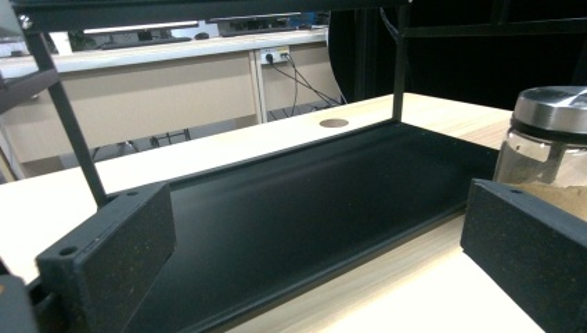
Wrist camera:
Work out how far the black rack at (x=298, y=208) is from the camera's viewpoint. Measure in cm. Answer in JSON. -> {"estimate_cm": 30.6}
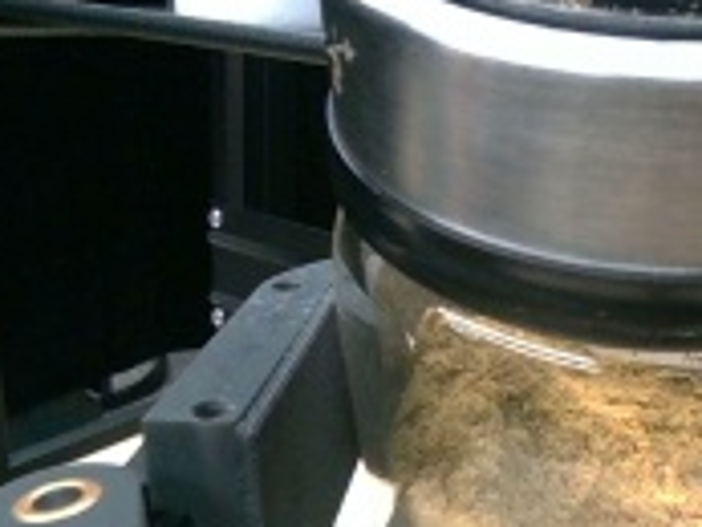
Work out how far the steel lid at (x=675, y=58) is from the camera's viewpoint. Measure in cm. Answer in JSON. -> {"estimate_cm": 5.5}
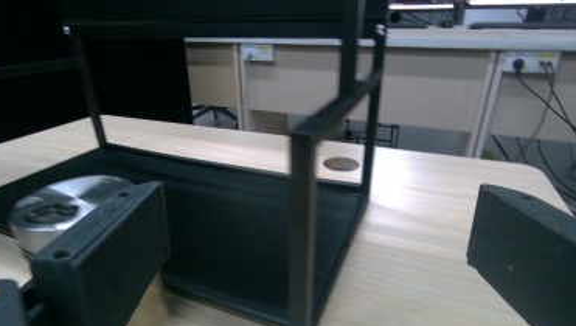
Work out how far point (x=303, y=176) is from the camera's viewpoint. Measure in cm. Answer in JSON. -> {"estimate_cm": 11.5}
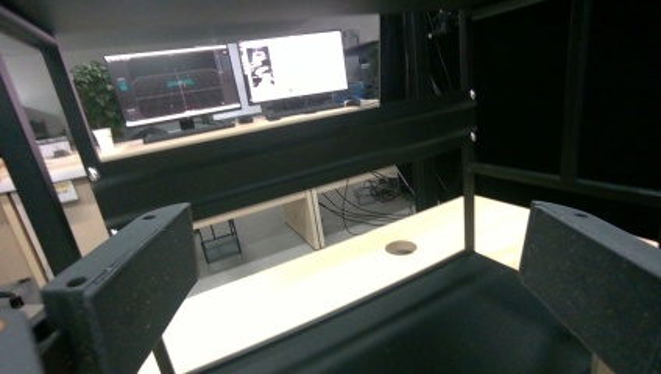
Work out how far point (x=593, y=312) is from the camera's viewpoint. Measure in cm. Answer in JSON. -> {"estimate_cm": 7.3}
